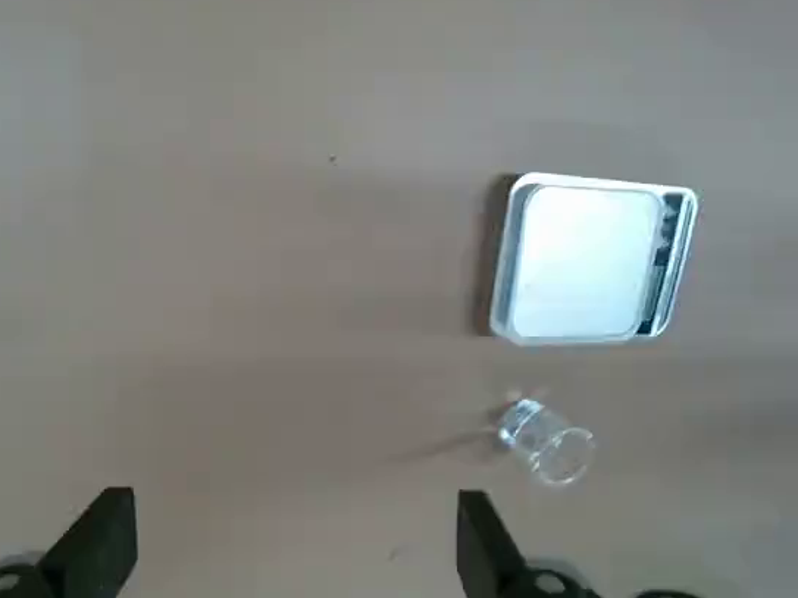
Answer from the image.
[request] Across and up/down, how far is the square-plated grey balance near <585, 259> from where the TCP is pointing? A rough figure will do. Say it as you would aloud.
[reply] Right by twenty-three centimetres, up by six centimetres.
